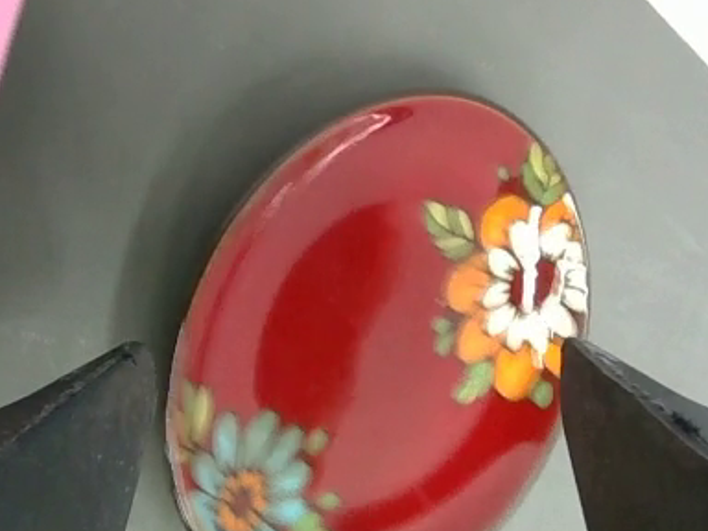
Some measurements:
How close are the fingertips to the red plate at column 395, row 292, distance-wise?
6.7 centimetres.
